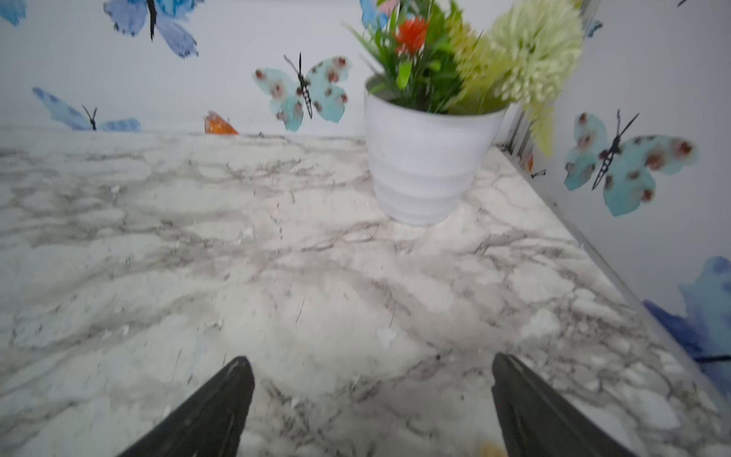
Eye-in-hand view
Input: I need to know which of pixel <221, 312> and pixel <568, 275> is farther from the camera.
A. pixel <221, 312>
B. pixel <568, 275>
Output: B. pixel <568, 275>
Input: From the camera, how far is pixel <79, 233>?
A. 0.164m
B. 0.239m
Output: B. 0.239m
Input: How far away from the viewer does pixel <372, 17> sit?
A. 0.745m
B. 3.294m
C. 0.354m
D. 1.566m
Output: C. 0.354m
Input: Estimate depth: pixel <262, 437>.
A. 0.143m
B. 0.083m
Output: A. 0.143m
Input: need distance pixel <79, 233> to pixel <267, 327>
A. 0.090m
B. 0.213m
C. 0.059m
D. 0.139m
Output: B. 0.213m
Input: In this photo, does pixel <267, 327> lie less than 0.37m from the point the shot was taken from?
A. No
B. Yes
Output: B. Yes
